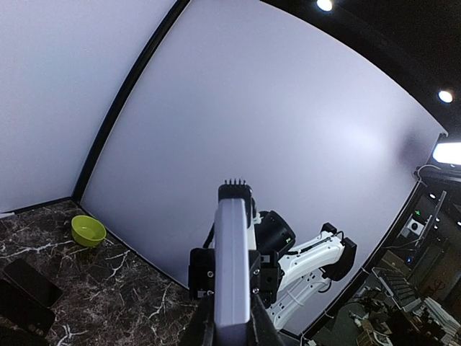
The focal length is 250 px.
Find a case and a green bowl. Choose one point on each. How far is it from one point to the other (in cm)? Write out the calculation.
Case: at (232, 267), depth: about 8.1 cm
Green bowl: at (88, 231), depth: about 67.9 cm
Offset in the image plane: about 45.1 cm
Depth offset = 67.9 - 8.1 = 59.8 cm
Straight-line distance = sqrt(offset in the image plane^2 + depth offset^2) = sqrt(45.1^2 + 59.8^2) = 74.9 cm
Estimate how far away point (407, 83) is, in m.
1.780
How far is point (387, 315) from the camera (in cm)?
268.8
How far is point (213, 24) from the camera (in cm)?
72.2
